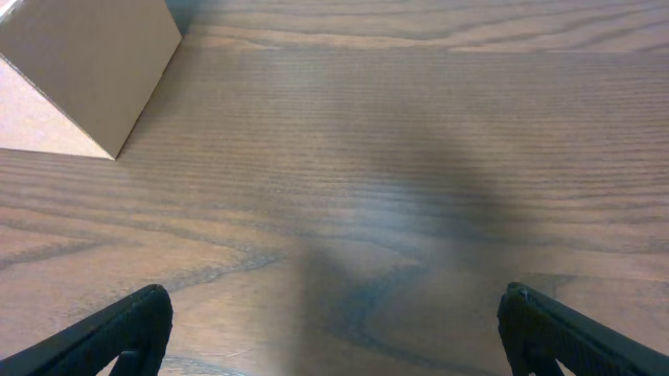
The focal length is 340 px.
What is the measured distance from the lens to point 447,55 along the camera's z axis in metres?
0.27

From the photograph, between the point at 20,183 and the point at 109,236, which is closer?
the point at 109,236

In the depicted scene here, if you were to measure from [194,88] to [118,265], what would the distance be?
0.14m

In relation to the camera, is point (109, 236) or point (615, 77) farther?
point (615, 77)

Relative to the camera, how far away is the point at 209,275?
19.2 centimetres

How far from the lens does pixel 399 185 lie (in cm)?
21.4

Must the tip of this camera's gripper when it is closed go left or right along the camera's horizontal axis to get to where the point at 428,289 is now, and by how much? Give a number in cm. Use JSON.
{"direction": "right", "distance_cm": 5.2}

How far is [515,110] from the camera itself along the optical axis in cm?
23.9

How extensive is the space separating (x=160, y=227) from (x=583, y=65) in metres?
0.33

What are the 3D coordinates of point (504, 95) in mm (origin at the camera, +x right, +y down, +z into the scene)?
(126, -66, 246)

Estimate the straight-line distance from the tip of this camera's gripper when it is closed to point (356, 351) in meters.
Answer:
0.09

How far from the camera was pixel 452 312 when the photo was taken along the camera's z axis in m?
0.17

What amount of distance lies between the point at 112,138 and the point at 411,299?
22.1 cm

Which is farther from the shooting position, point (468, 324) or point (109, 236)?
point (109, 236)

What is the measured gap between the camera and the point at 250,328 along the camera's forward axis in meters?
0.18

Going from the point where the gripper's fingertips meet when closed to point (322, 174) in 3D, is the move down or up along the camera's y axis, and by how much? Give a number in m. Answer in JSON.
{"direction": "up", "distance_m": 0.042}

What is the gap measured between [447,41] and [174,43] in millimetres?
232

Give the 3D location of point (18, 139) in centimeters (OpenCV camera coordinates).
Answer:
(-21.3, -3.2, 22.8)

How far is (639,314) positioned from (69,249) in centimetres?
31.7

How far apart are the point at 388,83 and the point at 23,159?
27.2 cm

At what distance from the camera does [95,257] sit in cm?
20.1

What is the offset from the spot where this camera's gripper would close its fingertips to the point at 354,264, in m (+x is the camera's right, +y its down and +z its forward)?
(0.013, 0.009, 0.096)

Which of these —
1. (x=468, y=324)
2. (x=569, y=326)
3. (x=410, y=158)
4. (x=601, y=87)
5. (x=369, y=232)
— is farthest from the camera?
(x=601, y=87)

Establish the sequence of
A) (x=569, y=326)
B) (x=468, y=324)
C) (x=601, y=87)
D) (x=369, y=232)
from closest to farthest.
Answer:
(x=569, y=326) → (x=468, y=324) → (x=369, y=232) → (x=601, y=87)

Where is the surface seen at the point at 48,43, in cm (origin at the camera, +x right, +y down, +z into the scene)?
(-15.2, -7.7, 18.0)

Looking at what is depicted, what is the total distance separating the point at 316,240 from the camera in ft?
0.65

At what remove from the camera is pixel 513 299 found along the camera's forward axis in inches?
3.45
